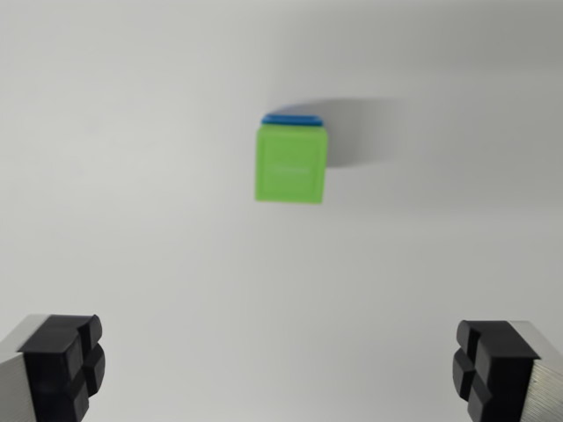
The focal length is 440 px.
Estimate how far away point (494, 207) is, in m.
0.46
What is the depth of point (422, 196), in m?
0.45
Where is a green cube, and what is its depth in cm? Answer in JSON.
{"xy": [290, 151], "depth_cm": 33.7}
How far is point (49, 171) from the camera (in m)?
0.45
